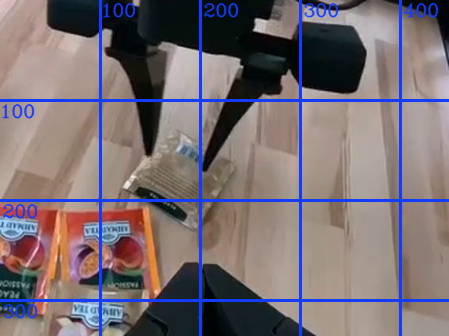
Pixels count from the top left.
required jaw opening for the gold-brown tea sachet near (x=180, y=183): 6.6 cm
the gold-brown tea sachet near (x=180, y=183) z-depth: 32.9 cm
